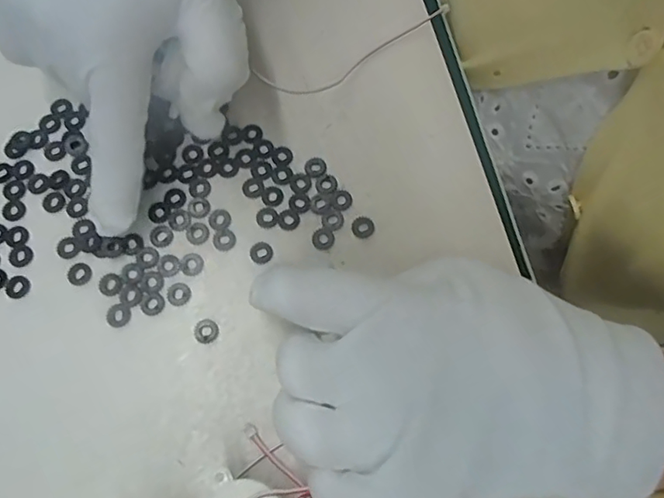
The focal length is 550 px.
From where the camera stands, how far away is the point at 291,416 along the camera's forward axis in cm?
20.3

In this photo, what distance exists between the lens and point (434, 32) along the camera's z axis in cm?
29.4

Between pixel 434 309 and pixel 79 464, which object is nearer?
pixel 434 309

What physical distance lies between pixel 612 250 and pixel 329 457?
174mm

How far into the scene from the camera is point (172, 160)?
0.884 ft

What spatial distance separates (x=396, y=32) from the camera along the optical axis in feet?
0.960

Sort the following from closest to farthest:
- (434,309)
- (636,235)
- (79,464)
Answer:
1. (434,309)
2. (79,464)
3. (636,235)

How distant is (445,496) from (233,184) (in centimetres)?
16.6

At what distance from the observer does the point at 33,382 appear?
0.775 feet

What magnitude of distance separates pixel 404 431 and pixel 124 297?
14.2 cm

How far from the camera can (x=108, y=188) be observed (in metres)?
0.234

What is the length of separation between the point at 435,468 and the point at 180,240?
152mm

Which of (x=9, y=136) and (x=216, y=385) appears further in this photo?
(x=9, y=136)

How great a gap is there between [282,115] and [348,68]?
0.140ft

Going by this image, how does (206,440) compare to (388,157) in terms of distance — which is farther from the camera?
(388,157)

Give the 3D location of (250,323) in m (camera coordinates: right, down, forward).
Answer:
(-0.038, 0.034, 0.250)

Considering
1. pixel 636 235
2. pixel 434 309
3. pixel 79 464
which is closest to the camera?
pixel 434 309

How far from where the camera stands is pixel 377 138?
276 millimetres

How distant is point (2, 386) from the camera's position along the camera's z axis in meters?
0.234

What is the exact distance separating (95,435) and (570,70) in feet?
0.851

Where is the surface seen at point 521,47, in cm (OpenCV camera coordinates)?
(8.8, -9.4, 25.7)

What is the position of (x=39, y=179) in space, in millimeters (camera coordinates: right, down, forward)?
(-144, -34, 262)

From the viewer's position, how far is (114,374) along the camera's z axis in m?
0.240
